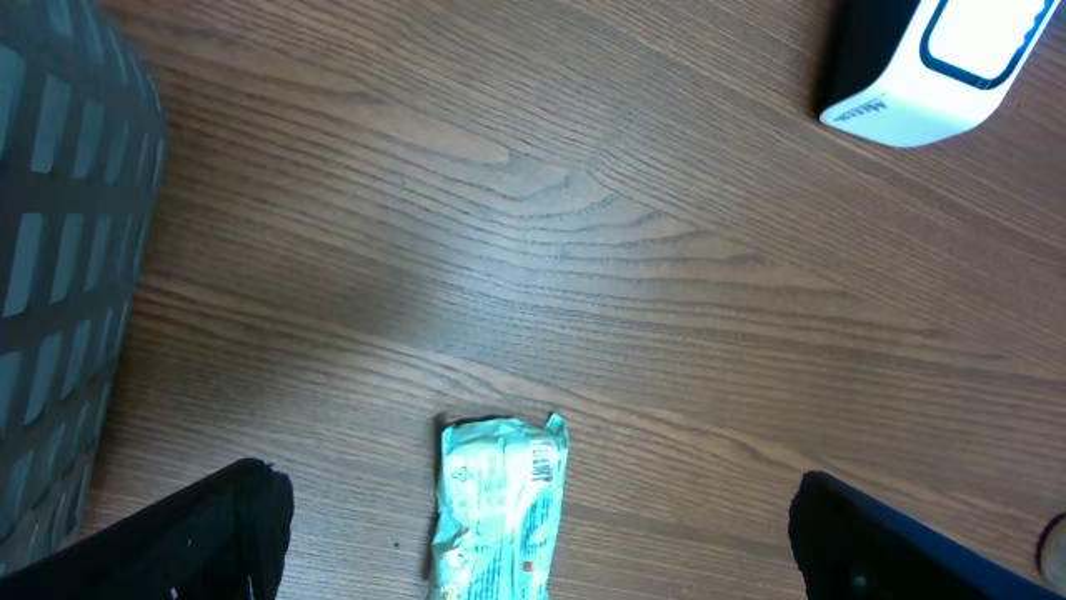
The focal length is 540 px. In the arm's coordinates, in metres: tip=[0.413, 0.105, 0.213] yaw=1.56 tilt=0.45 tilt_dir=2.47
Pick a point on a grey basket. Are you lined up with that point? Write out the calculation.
Grey basket: pixel (84, 125)
Going straight down, the gripper lands at: (420, 321)
Offset right in the picture ≈ -0.106 m
Offset up in the picture ≈ 0.077 m
Picture right, in the arm's axes = (cos(yaw), sin(yaw)) = (cos(1.56), sin(1.56)) = (0.011, 1.000)
Picture up, in the arm's axes = (-sin(yaw), cos(yaw)) = (-1.000, 0.011)
Move = offset right * picture right + offset up * picture up = -0.106 * (0.011, 1.000) + 0.077 * (-1.000, 0.011) = (-0.078, -0.105) m
New position = tip + move = (0.413, 0.105) + (-0.078, -0.105) = (0.335, 0.000) m
Length of the move = sqrt((-0.078)^2 + (-0.105)^2) = 0.131 m
Lined up (within 0.02 m)? 0.131 >= 0.02, so no
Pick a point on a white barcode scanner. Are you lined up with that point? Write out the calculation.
White barcode scanner: pixel (930, 57)
Going straight down, the gripper lands at: (420, 321)
Offset right in the picture ≈ 0.275 m
Offset up in the picture ≈ 0.151 m
Picture right, in the arm's axes = (cos(yaw), sin(yaw)) = (cos(1.56), sin(1.56)) = (0.011, 1.000)
Picture up, in the arm's axes = (-sin(yaw), cos(yaw)) = (-1.000, 0.011)
Move = offset right * picture right + offset up * picture up = 0.275 * (0.011, 1.000) + 0.151 * (-1.000, 0.011) = (-0.148, 0.277) m
New position = tip + move = (0.413, 0.105) + (-0.148, 0.277) = (0.265, 0.382) m
Length of the move = sqrt((-0.148)^2 + 0.277^2) = 0.314 m
Lined up (within 0.02 m)? 0.314 >= 0.02, so no
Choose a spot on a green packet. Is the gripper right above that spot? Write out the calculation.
Green packet: pixel (502, 482)
Going straight down, the gripper lands at: (420, 321)
Offset right in the picture ≈ 0.042 m
Offset up in the picture ≈ -0.090 m
Picture right, in the arm's axes = (cos(yaw), sin(yaw)) = (cos(1.56), sin(1.56)) = (0.011, 1.000)
Picture up, in the arm's axes = (-sin(yaw), cos(yaw)) = (-1.000, 0.011)
Move = offset right * picture right + offset up * picture up = 0.042 * (0.011, 1.000) + (-0.090) * (-1.000, 0.011) = (0.090, 0.041) m
New position = tip + move = (0.413, 0.105) + (0.090, 0.041) = (0.503, 0.146) m
Length of the move = sqrt(0.090^2 + 0.041^2) = 0.099 m
Lined up (within 0.02 m)? 0.099 >= 0.02, so no
